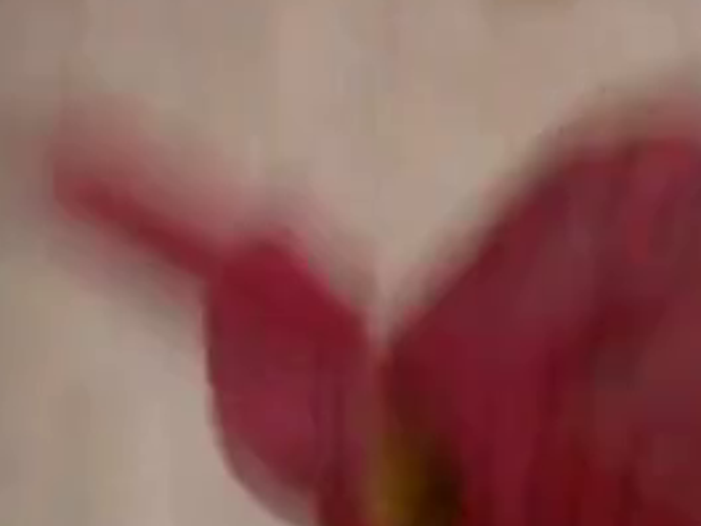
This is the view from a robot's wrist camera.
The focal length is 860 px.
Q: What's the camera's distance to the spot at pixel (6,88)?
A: 39.7 cm from the camera.
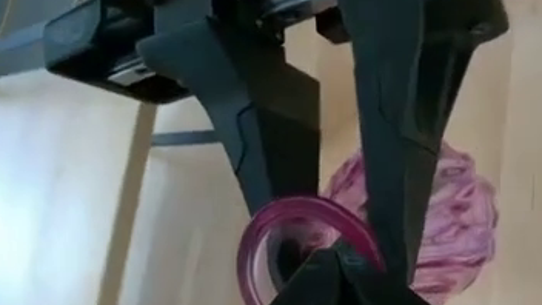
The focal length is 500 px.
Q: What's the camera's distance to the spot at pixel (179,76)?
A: 14.6 cm from the camera.
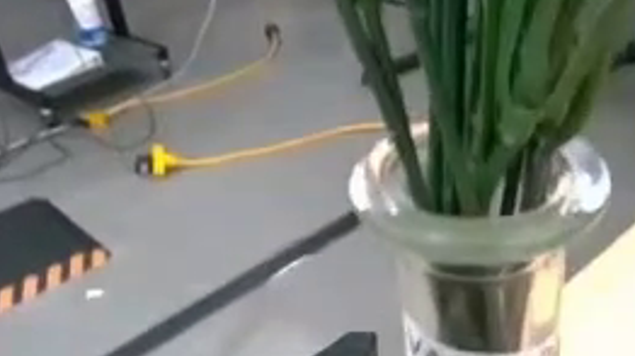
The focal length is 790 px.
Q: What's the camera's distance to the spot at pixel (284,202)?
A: 233.2 cm from the camera.
